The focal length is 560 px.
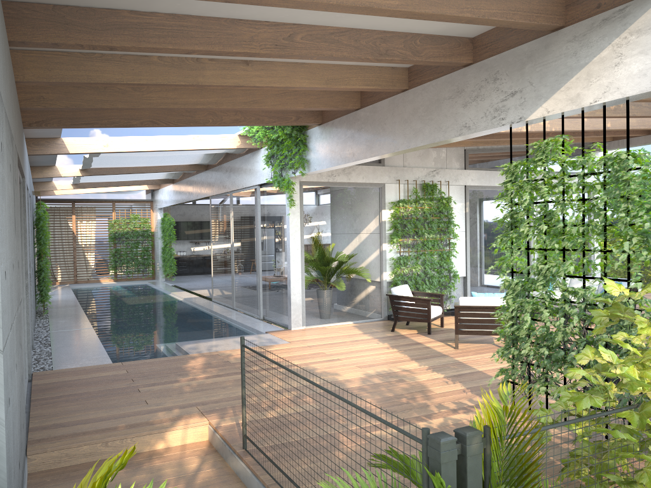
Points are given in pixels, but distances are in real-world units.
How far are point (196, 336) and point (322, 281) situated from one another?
245 cm

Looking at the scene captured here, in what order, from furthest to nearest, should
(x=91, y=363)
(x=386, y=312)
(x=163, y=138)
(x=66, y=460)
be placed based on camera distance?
(x=386, y=312) → (x=163, y=138) → (x=91, y=363) → (x=66, y=460)

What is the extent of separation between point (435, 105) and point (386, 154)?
3.57ft

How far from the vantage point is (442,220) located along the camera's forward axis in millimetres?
11358

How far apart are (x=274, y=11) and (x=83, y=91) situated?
2.79 metres

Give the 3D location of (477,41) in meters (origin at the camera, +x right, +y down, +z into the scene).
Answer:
(1.52, -2.02, 5.63)

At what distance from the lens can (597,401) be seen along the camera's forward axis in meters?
2.45

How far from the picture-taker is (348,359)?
763 centimetres

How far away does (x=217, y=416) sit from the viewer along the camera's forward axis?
5375 millimetres

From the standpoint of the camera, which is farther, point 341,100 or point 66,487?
point 341,100

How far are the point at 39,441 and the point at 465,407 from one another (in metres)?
3.87

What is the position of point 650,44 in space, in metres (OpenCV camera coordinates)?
(2.32, -1.42, 4.02)

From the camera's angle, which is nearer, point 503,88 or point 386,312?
point 503,88

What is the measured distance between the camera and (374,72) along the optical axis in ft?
21.3

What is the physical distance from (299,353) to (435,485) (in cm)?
595

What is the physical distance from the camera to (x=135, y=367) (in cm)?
741

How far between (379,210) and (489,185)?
2793mm

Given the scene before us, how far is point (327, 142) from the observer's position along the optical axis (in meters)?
8.58

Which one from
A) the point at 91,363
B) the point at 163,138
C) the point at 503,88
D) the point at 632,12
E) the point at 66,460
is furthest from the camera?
the point at 163,138

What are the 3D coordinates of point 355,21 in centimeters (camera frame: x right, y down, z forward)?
(26, -193, 490)

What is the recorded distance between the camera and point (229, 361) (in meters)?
7.64

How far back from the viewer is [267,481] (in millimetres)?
3956

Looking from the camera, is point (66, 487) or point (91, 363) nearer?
point (66, 487)
